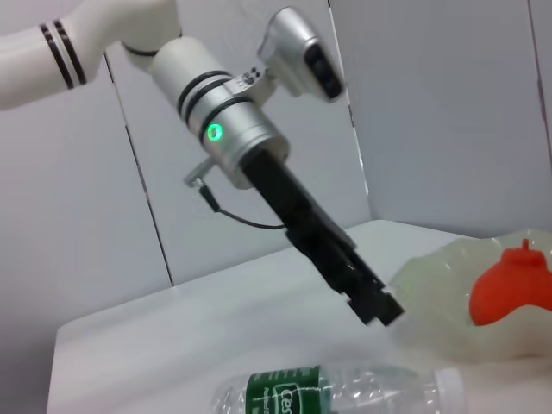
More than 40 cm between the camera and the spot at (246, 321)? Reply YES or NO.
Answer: YES
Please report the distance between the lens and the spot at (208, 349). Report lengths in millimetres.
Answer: Maybe 628 mm.
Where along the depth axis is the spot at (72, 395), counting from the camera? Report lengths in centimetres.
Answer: That's 59.0 cm.
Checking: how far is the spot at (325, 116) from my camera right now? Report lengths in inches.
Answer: The depth is 39.7 in.
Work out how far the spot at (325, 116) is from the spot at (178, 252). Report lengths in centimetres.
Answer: They're about 37.9 cm apart.
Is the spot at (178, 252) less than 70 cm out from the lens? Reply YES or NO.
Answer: NO
